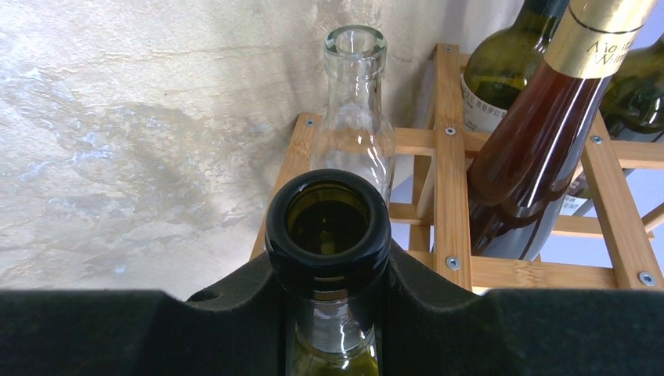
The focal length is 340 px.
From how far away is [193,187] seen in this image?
0.802ft

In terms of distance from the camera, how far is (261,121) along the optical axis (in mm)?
243

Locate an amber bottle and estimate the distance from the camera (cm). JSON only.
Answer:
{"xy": [541, 150], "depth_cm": 18.0}

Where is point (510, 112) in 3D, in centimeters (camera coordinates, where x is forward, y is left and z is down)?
(18.5, -9.4, -4.4)

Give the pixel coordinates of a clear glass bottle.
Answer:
[355, 103]

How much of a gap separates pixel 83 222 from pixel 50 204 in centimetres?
2.4

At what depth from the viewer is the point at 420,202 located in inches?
12.53

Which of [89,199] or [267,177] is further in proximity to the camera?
[267,177]

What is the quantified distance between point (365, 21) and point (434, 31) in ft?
0.288

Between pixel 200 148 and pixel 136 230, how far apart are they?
0.077 meters

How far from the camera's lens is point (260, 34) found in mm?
197

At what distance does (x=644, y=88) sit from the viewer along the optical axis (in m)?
0.249

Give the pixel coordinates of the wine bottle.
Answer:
(329, 223)

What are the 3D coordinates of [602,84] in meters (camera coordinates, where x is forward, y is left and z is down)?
(0.151, -0.119, -0.049)

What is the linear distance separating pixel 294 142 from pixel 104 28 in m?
0.128

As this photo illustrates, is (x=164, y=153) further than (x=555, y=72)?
Yes

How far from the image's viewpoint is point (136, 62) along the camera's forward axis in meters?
0.166

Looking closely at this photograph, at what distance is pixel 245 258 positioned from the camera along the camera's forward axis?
0.353m

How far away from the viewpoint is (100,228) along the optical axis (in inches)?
8.57

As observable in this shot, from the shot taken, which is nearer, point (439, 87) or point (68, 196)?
point (68, 196)
